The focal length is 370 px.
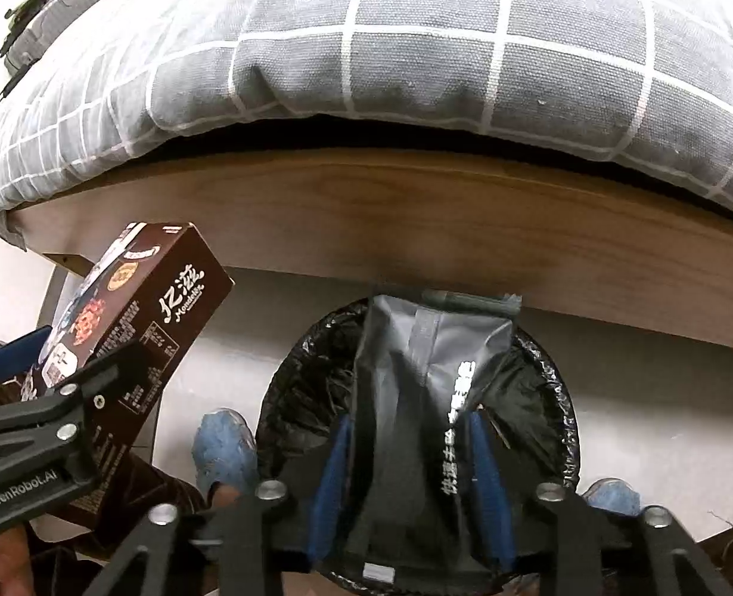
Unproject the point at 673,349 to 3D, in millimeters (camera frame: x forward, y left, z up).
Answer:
(444, -501, -74)

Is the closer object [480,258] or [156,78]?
[156,78]

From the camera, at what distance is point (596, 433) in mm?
438

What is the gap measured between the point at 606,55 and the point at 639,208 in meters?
0.09

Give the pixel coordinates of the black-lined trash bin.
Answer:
(555,420)

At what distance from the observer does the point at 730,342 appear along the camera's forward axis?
0.712 feet

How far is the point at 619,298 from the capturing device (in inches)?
9.00

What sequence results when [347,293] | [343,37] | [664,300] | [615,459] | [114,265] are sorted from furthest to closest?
[347,293], [615,459], [664,300], [114,265], [343,37]

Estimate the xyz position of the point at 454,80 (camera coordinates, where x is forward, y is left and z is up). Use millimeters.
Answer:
(102, -26, 71)

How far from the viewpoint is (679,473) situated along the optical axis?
37.6 centimetres

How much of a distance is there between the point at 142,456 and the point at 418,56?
78.1cm

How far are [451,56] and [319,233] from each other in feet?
0.60

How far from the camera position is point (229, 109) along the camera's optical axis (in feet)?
0.43

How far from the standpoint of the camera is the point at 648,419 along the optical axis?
422 mm

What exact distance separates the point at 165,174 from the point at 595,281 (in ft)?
1.01

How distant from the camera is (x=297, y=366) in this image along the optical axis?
324 mm

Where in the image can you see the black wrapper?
[423, 395]

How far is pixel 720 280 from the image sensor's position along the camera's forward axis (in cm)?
15.4

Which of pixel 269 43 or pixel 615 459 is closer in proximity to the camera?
pixel 269 43
